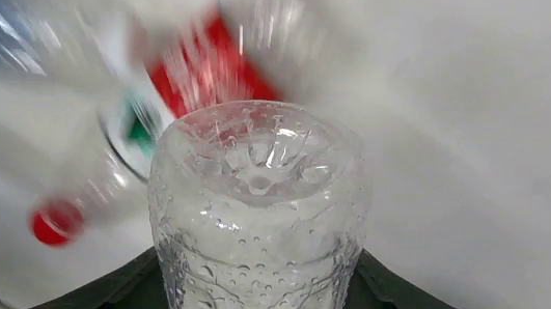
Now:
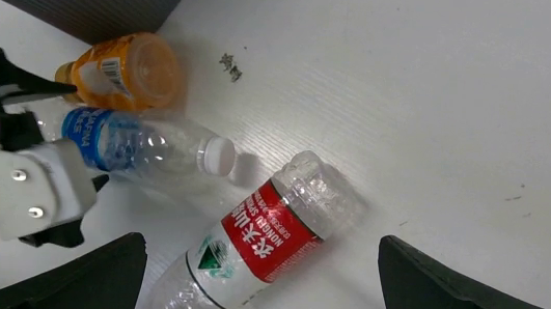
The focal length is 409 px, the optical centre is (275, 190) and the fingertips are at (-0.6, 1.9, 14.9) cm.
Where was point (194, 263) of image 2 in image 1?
[112, 129]
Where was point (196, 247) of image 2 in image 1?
[113, 106]
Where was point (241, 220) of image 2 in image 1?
[176, 67]
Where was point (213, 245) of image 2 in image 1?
[137, 105]
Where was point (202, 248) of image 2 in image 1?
[122, 108]
